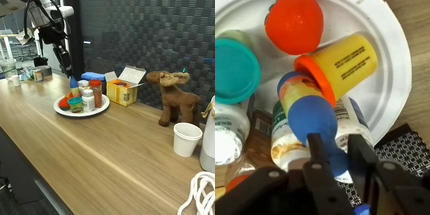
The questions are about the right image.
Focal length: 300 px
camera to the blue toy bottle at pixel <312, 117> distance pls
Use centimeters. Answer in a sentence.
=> The z-distance from the camera to the blue toy bottle at pixel <312, 117> is 18.8 cm.
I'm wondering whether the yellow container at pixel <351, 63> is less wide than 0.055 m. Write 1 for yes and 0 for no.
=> 1
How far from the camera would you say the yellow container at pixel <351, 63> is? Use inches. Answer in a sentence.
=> The depth of the yellow container at pixel <351, 63> is 9.1 in.
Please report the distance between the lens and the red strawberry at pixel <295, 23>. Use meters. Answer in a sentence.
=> In camera coordinates, the red strawberry at pixel <295, 23> has a depth of 0.218 m.
